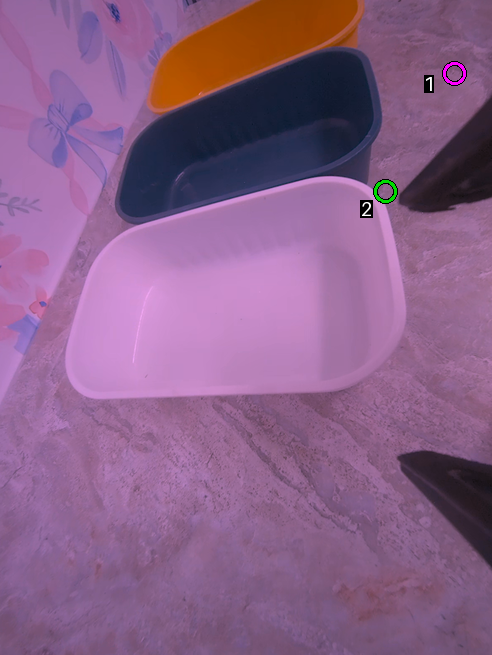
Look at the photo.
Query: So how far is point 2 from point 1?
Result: 0.158 m
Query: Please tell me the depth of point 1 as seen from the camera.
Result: 0.293 m
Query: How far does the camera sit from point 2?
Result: 0.268 m
